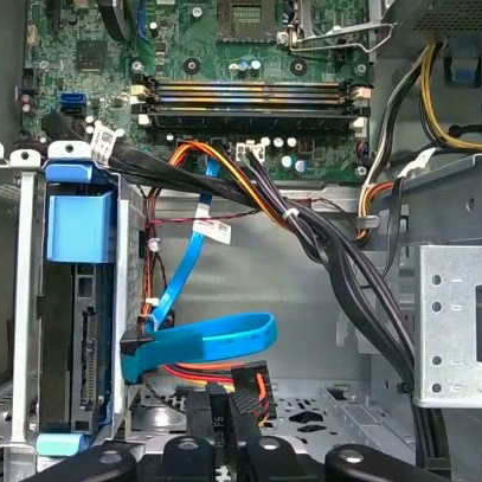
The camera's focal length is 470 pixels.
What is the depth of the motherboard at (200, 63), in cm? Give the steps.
True span ≈ 24.3 cm
Edge pixels: (25, 63), (370, 63)
Apparent span = 370 − 25 = 345 px
Distance from the camera = focal length × true span / apparent span = 470 × 24.3 / 345 = 33.1 cm
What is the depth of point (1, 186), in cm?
24.7
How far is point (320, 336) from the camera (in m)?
0.334
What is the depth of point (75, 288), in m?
0.188
